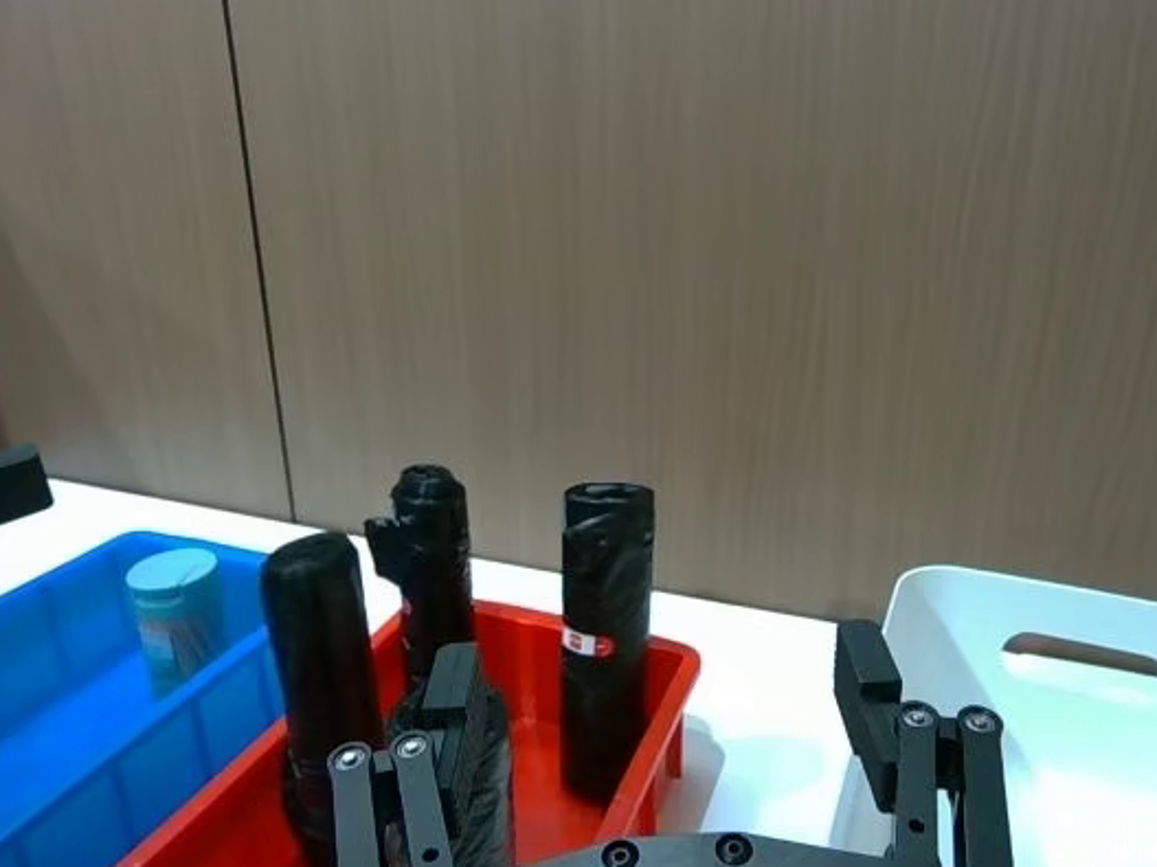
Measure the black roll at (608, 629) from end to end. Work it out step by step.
True span ≈ 16.3 cm
Edges: (608, 483), (608, 797)
Span in pixels = 797 - 483 = 314 px
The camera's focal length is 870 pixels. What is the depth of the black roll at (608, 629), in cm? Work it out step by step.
Depth = focal length × true span / span in pixels = 870 × 16.3 / 314 = 45.2 cm
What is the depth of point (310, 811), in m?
0.386
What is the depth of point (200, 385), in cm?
74.0
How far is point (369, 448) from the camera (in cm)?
70.5
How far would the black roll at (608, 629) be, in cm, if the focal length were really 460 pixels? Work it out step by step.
Depth = focal length × true span / span in pixels = 460 × 16.3 / 314 = 23.9 cm
